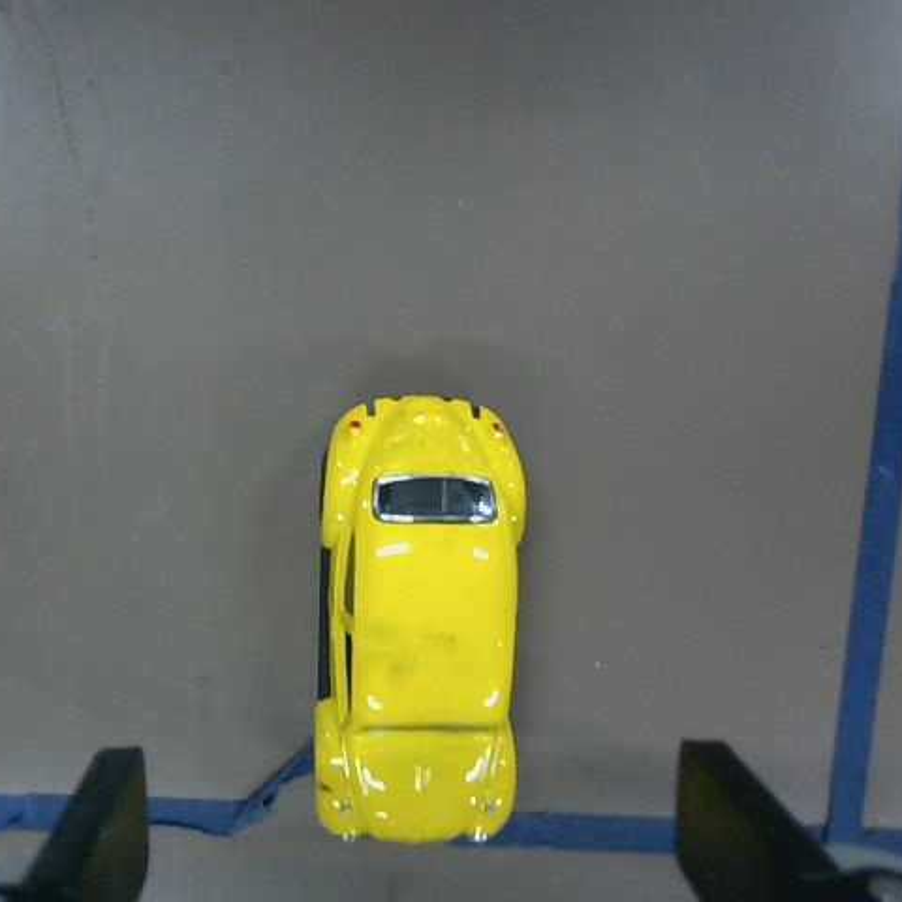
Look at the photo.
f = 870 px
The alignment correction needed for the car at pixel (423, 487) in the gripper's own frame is 0.5cm to the right and 4.8cm up.
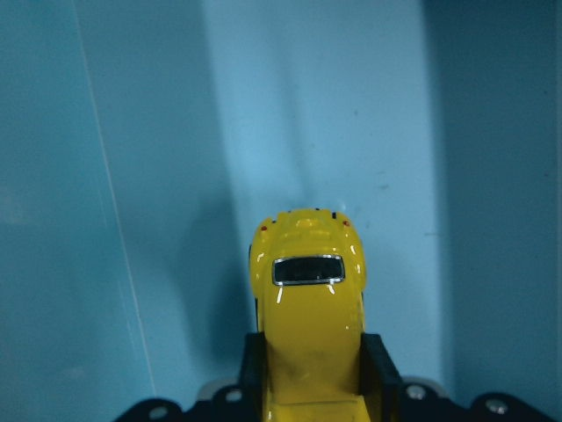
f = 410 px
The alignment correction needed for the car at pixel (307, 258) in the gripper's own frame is 0.3cm to the left and 4.2cm up.
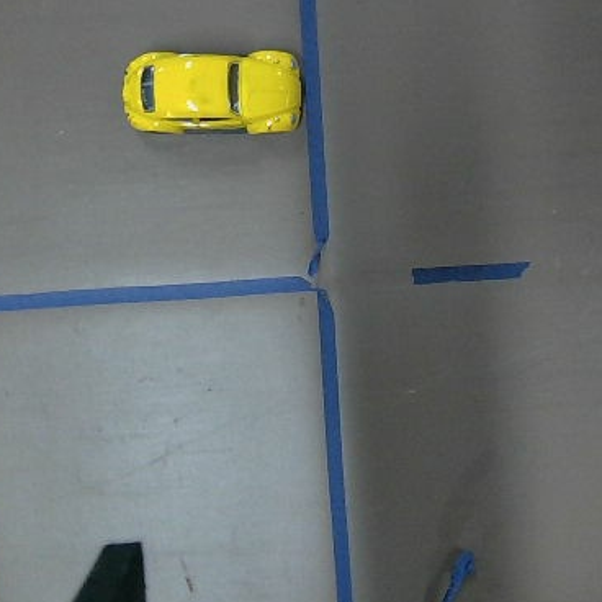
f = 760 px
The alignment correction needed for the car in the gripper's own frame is 9.5cm to the left and 13.3cm up.
